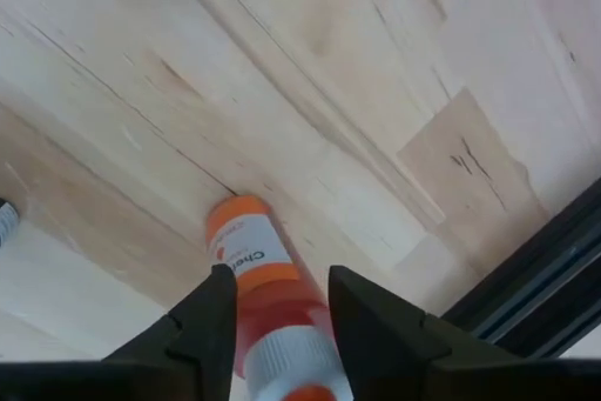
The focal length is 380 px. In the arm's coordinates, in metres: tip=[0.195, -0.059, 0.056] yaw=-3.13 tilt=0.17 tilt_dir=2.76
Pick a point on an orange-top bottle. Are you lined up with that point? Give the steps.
Orange-top bottle: at (288, 363)
Going straight down, the gripper lands at: (281, 272)
Gap right in the image ≈ -0.004 m
Gap up in the image ≈ -0.009 m
Image right, in the arm's axes = (cos(yaw), sin(yaw)) = (cos(-3.13), sin(-3.13)) = (-1.000, -0.012)
Image up, in the arm's axes = (-sin(yaw), cos(yaw)) = (0.012, -1.000)
Move = gap right · image right + gap up · image up = -0.004 · (-1.000, -0.012) + (-0.009) · (0.012, -1.000) = (0.004, 0.009) m
Goal = tip + move = (0.195, -0.059) + (0.004, 0.009) = (0.199, -0.050) m
Length of the move = √(0.004² + 0.009²) = 0.010 m
Lined up (within 0.02 m)? 0.010 < 0.02, so yes
